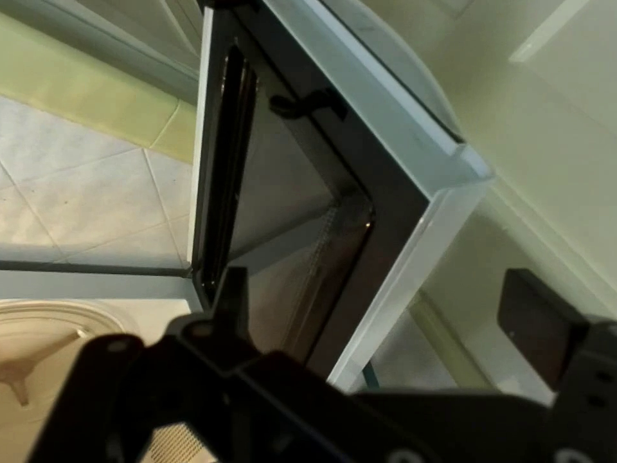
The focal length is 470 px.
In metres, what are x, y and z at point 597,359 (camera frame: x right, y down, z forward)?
(0.059, 0.026, 0.100)

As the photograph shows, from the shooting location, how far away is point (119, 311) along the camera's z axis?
19.75 inches

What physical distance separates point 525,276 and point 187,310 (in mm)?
447

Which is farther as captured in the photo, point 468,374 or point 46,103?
point 468,374

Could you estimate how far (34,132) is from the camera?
36.0cm

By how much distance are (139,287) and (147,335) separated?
0.086m

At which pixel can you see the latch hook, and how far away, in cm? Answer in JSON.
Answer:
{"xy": [295, 108], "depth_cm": 22.8}

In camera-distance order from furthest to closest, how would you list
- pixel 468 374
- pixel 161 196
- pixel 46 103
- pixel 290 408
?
pixel 161 196 → pixel 468 374 → pixel 46 103 → pixel 290 408

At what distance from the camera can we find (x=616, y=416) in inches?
3.29

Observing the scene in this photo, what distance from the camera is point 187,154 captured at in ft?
1.471

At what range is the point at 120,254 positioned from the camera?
0.508 meters

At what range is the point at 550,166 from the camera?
53.2cm

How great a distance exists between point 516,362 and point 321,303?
18.5cm

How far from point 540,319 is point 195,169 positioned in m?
0.360

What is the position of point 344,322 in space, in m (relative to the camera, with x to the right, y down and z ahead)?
(0.018, 0.048, 0.249)

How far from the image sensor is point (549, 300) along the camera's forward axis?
136mm

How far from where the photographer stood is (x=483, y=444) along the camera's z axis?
8.4 centimetres

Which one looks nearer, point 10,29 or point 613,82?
point 10,29
